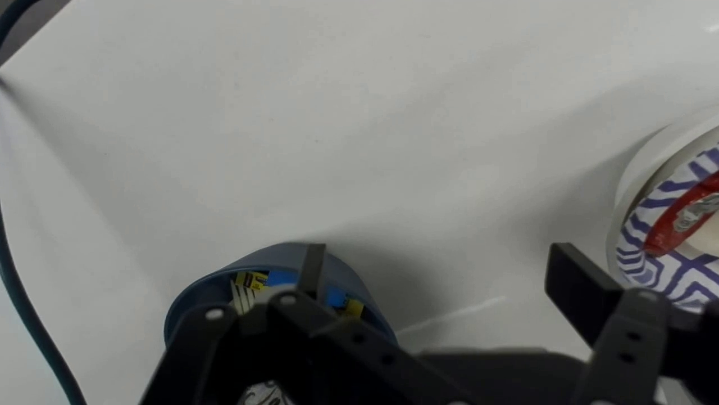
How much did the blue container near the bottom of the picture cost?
The photo can't tell me that.
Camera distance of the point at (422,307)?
approximately 356 mm
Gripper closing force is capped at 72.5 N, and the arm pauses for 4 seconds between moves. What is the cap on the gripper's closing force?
72.5 N
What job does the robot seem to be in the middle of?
Possibly picking up or moving items between containers.
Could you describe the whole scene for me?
A black gripper reaches in from the bottom of the view over a glossy white surface. Below it is a blue round container with colourful things inside, and at the right edge is a white bowl with a purple zigzag pattern holding something red. A dark cable curves down the left side.
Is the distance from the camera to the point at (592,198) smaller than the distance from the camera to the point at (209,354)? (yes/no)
no
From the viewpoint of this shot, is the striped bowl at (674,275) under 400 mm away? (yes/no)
yes
